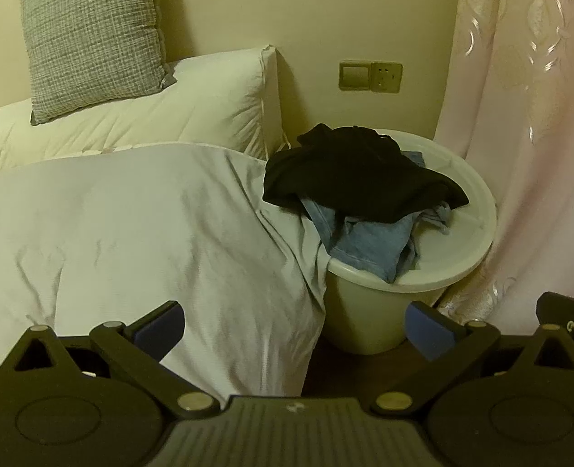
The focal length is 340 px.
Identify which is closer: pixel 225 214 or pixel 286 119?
pixel 225 214

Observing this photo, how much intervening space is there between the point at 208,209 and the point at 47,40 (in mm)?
566

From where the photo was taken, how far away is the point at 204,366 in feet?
1.483

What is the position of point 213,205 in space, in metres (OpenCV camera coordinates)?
(-0.130, -0.050, 0.592)

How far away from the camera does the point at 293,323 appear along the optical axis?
57.4 centimetres

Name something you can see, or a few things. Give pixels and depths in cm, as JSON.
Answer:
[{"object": "light grey duvet", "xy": [110, 241], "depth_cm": 52.9}, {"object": "crumpled black garment", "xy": [360, 172], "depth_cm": 57.7}, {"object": "wall socket", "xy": [376, 76], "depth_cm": 81.5}, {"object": "white pillow", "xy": [156, 113], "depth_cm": 66.9}, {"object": "white round bin", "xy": [460, 223], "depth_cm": 67.2}, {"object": "grey checked cushion", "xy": [92, 27], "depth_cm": 53.1}]

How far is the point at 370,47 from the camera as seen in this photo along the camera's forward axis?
2.472ft

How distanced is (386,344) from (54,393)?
37.76 inches

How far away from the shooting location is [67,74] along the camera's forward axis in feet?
1.895

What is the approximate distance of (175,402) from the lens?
0.201 feet

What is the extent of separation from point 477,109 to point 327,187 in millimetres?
451

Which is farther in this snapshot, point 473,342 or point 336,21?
point 336,21

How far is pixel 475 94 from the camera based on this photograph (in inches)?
25.75

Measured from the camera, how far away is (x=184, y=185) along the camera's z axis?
1.961ft

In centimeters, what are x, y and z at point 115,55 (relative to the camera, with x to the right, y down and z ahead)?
(-36.6, -37.4, 57.9)

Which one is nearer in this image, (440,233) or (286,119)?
(440,233)

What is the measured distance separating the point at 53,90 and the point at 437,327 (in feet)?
2.770

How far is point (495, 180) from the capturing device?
0.689 m
